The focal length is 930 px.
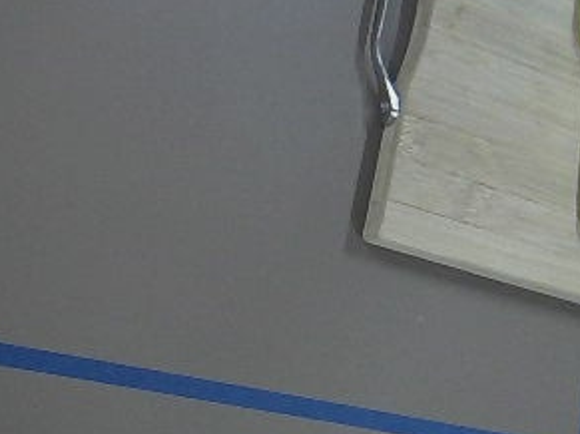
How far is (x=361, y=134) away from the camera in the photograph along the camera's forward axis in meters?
0.484

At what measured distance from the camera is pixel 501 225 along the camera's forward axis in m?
0.496

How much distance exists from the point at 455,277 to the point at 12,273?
9.13 inches

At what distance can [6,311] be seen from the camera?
39.7 centimetres

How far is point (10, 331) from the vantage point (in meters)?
0.397

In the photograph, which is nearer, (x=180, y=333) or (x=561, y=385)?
(x=180, y=333)

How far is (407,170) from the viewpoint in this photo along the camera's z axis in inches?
18.68

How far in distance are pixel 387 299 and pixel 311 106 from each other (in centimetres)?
10.5

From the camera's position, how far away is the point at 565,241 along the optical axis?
514mm

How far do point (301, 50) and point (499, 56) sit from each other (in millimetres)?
106

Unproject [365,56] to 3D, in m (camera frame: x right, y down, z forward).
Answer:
(0.037, -0.080, 0.489)

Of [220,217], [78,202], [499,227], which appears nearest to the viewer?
[78,202]

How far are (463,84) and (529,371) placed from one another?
158mm

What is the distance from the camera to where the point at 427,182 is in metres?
0.479

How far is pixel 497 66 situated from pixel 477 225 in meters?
0.083

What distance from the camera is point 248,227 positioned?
0.452 meters

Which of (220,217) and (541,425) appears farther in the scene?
(541,425)

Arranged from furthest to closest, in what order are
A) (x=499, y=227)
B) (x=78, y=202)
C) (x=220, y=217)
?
1. (x=499, y=227)
2. (x=220, y=217)
3. (x=78, y=202)

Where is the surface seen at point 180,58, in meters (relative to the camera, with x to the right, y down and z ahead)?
(-0.052, -0.074, 0.445)

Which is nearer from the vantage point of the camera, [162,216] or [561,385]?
[162,216]

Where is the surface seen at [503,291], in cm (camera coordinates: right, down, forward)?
(11.3, 4.1, 51.4)

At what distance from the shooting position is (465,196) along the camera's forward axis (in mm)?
489

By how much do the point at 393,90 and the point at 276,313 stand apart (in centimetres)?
12.6
